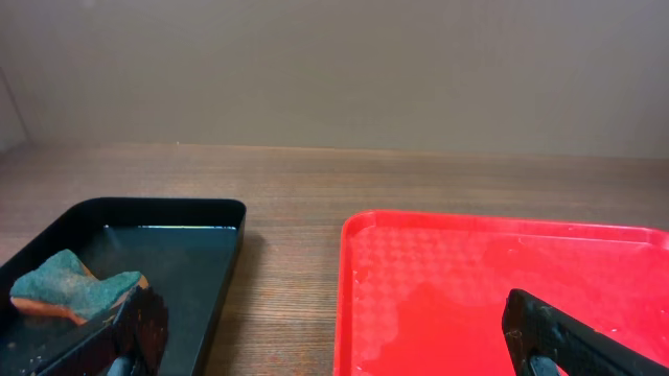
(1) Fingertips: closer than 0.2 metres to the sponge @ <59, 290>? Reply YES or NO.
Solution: NO.
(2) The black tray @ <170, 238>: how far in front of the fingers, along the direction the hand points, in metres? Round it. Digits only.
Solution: 0.24
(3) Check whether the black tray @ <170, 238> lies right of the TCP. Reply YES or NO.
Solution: NO.
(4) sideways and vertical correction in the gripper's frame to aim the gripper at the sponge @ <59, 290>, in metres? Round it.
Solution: left 0.22 and down 0.12
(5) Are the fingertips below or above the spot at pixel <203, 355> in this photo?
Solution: Above.
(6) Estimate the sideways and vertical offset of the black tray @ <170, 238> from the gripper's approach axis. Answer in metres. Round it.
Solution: left 0.18 and down 0.14
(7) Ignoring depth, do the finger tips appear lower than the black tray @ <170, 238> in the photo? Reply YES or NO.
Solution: YES.
